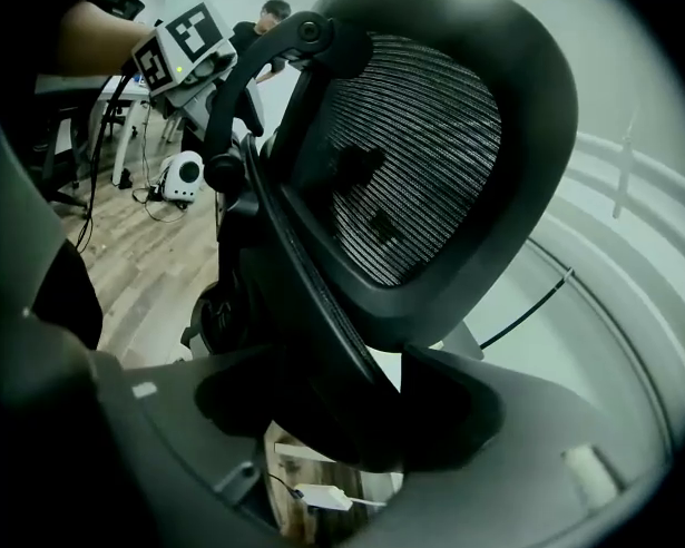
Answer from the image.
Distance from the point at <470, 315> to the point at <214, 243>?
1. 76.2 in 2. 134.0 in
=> 1.
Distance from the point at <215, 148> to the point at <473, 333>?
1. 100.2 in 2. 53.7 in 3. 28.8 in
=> 2.
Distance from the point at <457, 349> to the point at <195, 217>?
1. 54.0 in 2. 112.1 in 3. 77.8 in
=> 3.
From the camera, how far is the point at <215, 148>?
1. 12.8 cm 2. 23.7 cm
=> 1.
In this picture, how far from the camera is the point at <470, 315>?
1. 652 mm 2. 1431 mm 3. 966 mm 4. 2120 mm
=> 3.
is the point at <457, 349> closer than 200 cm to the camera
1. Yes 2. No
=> 1.
